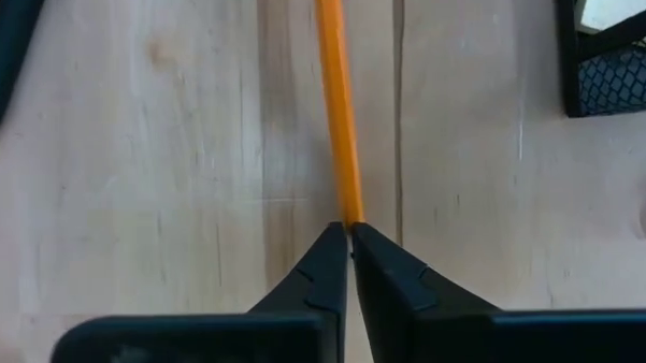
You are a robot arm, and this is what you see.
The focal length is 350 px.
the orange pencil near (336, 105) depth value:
4 in
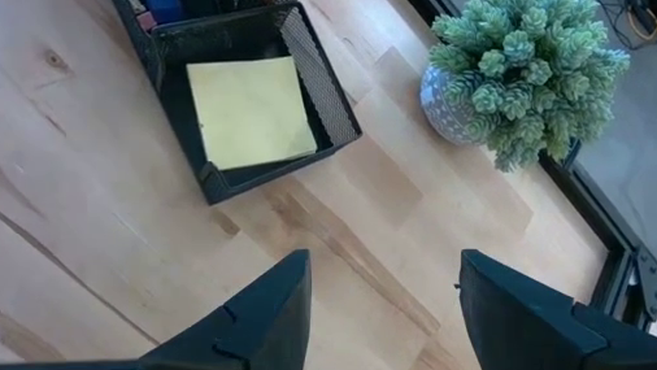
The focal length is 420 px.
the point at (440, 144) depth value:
15 in
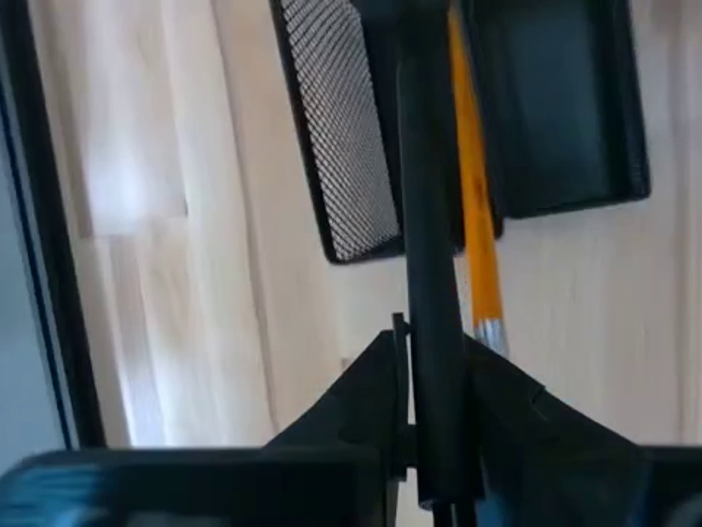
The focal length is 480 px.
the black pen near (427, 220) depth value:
4 in
